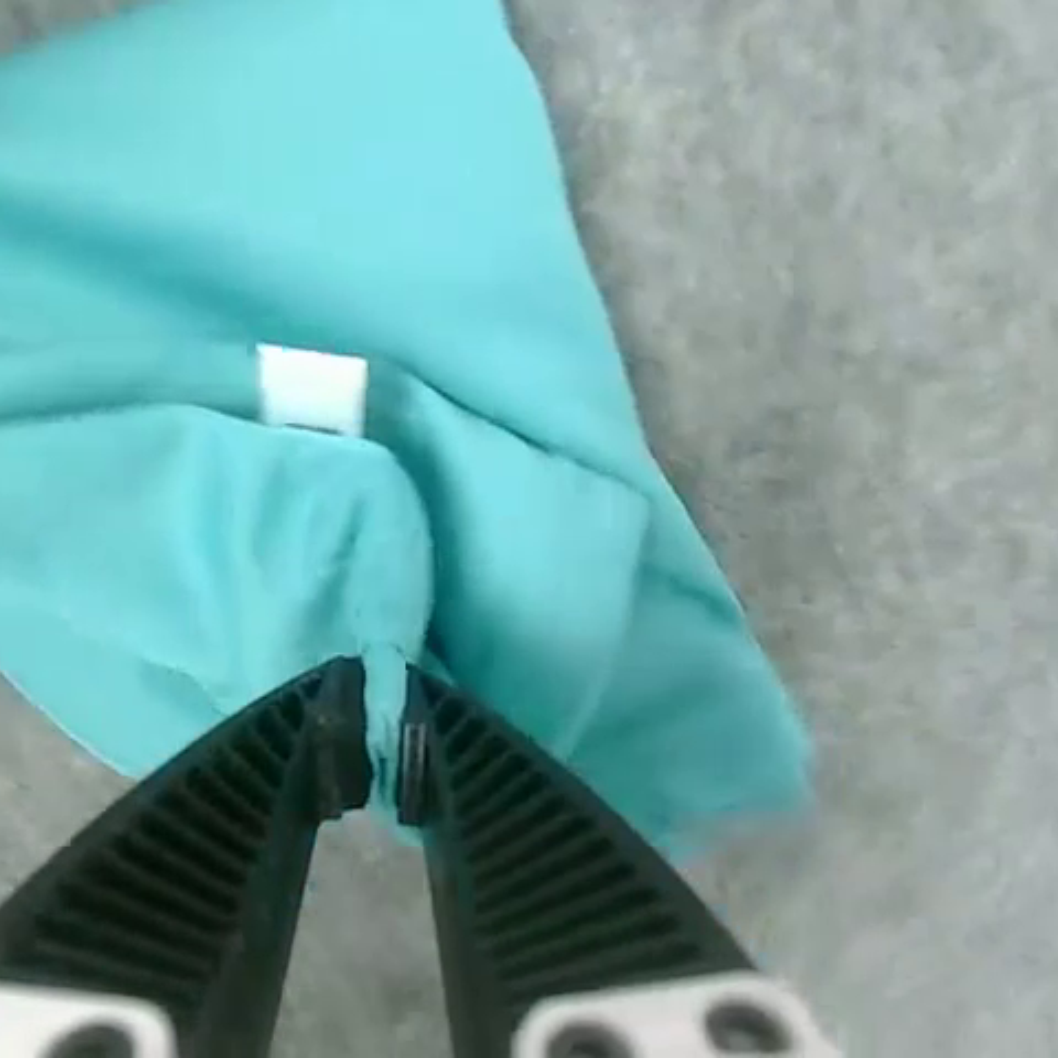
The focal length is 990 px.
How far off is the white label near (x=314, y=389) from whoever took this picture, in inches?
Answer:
5.9 in.
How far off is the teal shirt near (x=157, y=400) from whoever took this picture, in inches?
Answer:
5.8 in.
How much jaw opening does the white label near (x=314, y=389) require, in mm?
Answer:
12 mm.
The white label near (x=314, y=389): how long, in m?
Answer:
0.016 m.
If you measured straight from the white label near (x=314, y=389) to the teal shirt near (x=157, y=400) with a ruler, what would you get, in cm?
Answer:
2.3 cm.
